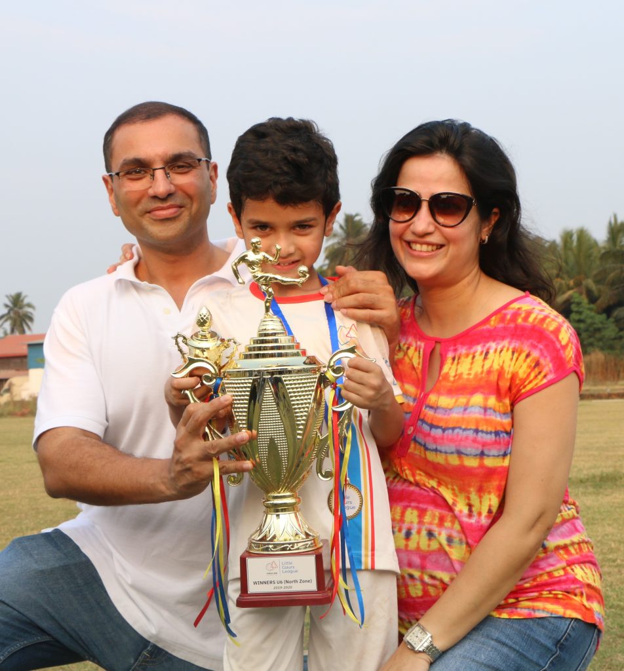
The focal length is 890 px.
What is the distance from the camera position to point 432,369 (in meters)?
2.77

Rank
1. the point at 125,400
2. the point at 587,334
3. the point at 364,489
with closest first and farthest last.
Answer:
the point at 364,489, the point at 125,400, the point at 587,334

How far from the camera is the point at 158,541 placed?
3223mm

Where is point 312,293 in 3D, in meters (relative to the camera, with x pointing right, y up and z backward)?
(0.00, 0.13, -2.68)

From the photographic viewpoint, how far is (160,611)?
3.20 metres

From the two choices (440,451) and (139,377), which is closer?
(440,451)

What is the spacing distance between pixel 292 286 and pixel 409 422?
55 cm

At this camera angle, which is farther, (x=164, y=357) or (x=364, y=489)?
(x=164, y=357)

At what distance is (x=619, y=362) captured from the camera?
119ft

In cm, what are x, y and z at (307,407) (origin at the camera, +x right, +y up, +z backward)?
(-1, -19, -238)

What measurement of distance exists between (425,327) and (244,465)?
0.85 m

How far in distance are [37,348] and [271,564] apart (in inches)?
2213

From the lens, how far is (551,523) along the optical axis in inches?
100.0

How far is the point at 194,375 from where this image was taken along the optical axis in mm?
2457

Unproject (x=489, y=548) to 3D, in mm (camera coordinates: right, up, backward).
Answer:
(498, -595, -2480)

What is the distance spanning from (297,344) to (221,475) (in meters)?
0.42

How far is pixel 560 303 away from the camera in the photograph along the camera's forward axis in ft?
131

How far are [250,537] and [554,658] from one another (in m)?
0.94

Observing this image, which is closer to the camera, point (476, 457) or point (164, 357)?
point (476, 457)

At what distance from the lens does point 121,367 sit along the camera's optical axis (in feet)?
10.4

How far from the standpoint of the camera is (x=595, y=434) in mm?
15445

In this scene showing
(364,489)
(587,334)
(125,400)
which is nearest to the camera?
(364,489)

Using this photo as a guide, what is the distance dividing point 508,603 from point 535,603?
8cm
